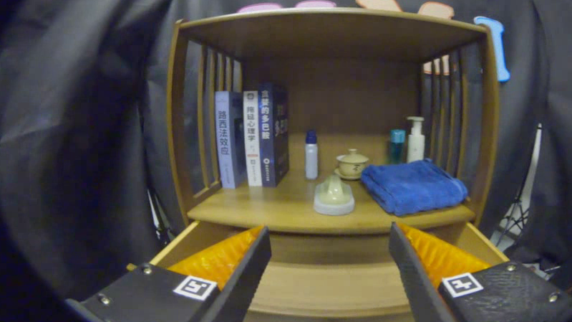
Find the depth of the small tea cup seen at (352, 163). No need to be exact.
Answer:
549 millimeters
Need depth of the white pump bottle seen at (416, 140) from the camera. No need to be exact.
Answer:
536 millimeters
The folded blue towel seen at (413, 187) is how far from the camera? No need to be exact.
Answer:
365 millimeters
Is it the drawer seen at (328, 290) or the point at (255, 42) that's farther from the camera?
Answer:
the point at (255, 42)
